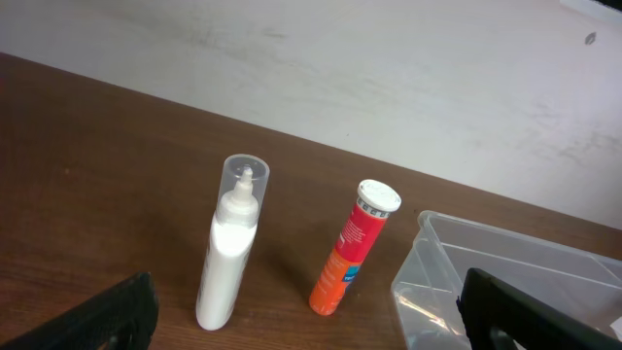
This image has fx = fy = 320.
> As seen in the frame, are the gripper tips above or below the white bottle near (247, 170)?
Below.
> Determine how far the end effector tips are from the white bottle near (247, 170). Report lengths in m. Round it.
0.12m.
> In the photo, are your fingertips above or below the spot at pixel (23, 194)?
Below.
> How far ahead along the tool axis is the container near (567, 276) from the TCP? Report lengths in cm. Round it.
20cm.
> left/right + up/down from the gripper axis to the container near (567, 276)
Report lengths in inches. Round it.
Right: 12in and down: 8in.
